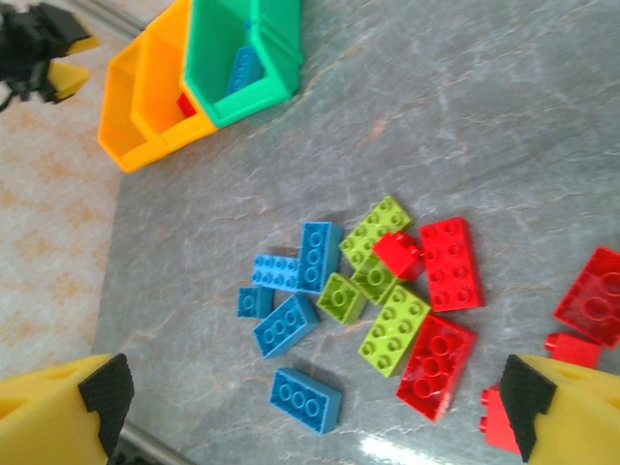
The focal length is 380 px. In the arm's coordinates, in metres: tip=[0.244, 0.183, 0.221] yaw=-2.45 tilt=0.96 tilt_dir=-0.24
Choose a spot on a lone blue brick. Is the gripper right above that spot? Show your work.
Lone blue brick: pixel (305, 399)
Spot straight below the gripper: (520, 344)
Offset right in the image ~ -0.168 m
Offset up in the image ~ -0.048 m
Image right, in the arm's axes = (cos(yaw), sin(yaw)) = (cos(-2.45), sin(-2.45)) = (-0.770, -0.638)
Image up, in the arm's axes = (-sin(yaw), cos(yaw)) = (0.638, -0.770)
Move = offset right * image right + offset up * image up = -0.168 * (-0.770, -0.638) + (-0.048) * (0.638, -0.770) = (0.099, 0.144) m
New position = tip + move = (0.244, 0.183) + (0.099, 0.144) = (0.343, 0.327) m
Distance to move = sqrt(0.099**2 + 0.144**2) = 0.175 m
Lined up (within 0.02 m)? 0.175 >= 0.02, so no
